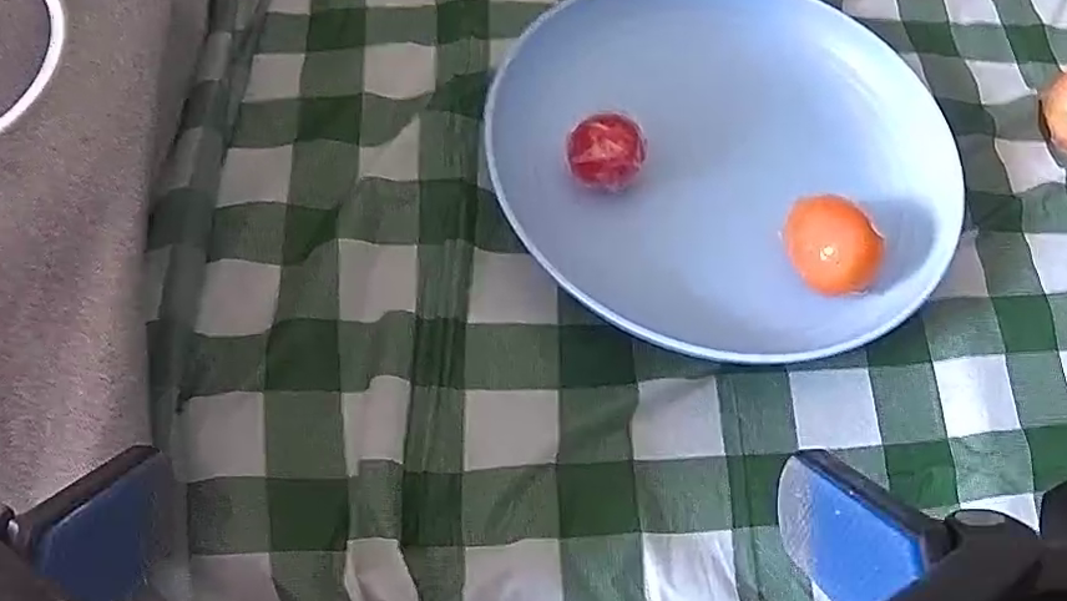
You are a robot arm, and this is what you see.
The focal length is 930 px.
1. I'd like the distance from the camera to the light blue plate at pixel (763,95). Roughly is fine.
16 inches.
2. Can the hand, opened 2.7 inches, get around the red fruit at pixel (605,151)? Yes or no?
Yes.
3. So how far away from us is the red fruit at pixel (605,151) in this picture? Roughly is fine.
14 inches.
